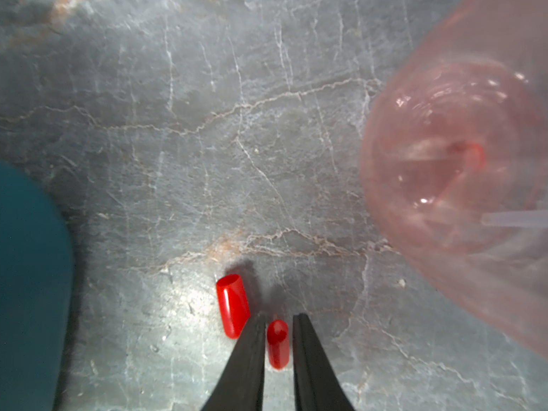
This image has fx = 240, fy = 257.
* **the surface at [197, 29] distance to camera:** 93 mm
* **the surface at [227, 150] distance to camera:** 98 mm
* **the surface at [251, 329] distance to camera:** 85 mm
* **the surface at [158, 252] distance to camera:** 105 mm
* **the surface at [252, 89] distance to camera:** 95 mm
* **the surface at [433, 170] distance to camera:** 92 mm
